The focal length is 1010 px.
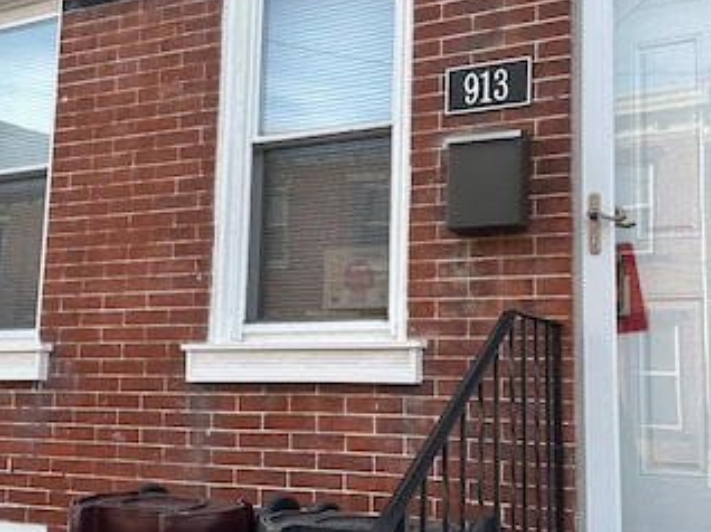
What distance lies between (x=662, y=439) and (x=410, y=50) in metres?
1.65

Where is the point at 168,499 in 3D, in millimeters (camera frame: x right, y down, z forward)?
(-607, 758, 3255)

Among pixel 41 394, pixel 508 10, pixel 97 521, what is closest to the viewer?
pixel 97 521

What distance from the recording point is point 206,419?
3894 millimetres

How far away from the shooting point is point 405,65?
3793mm

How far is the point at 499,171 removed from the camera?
11.1 ft

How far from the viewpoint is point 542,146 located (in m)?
3.43

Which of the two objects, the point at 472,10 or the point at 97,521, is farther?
the point at 472,10

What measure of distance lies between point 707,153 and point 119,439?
248 centimetres

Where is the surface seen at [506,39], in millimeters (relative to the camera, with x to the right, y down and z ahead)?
(530, -800, 3563)

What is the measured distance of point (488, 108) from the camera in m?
3.55

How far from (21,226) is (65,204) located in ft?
1.42

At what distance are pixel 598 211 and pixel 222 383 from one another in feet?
5.06

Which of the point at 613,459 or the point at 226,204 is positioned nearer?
the point at 613,459

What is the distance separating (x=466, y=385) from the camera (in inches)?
104

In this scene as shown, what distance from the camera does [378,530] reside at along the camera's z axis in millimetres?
2268

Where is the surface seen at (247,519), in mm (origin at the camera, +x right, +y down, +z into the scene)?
(-326, 761, 3018)

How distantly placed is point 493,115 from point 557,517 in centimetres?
137

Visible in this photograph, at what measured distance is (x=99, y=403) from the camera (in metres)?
4.14

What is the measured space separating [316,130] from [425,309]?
942 mm

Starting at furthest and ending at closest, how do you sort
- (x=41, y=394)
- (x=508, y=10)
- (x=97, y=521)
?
(x=41, y=394) → (x=508, y=10) → (x=97, y=521)

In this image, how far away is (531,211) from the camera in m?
3.42
